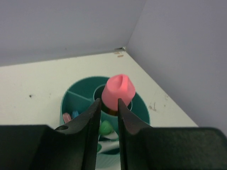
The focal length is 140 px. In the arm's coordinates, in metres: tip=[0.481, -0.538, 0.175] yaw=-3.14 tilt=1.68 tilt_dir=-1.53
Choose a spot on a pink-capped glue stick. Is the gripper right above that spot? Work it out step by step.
Pink-capped glue stick: pixel (118, 90)
Going straight down, the gripper lands at: (84, 161)
Error right in the picture ≈ 0.013 m
Error up in the picture ≈ 0.032 m
Picture right, in the arm's axes = (cos(yaw), sin(yaw)) = (cos(-3.14), sin(-3.14)) = (-1.000, -0.002)
Picture up, in the arm's axes = (-sin(yaw), cos(yaw)) = (0.002, -1.000)
Move = error right × picture right + error up × picture up = 0.013 × (-1.000, -0.002) + 0.032 × (0.002, -1.000) = (-0.013, -0.032) m
New position = tip + move = (0.481, -0.538) + (-0.013, -0.032) = (0.468, -0.570) m
Length of the move = √((-0.013)² + (-0.032)²) = 0.035 m
Lined up (within 0.02 m)? 0.035 ≥ 0.02, so no
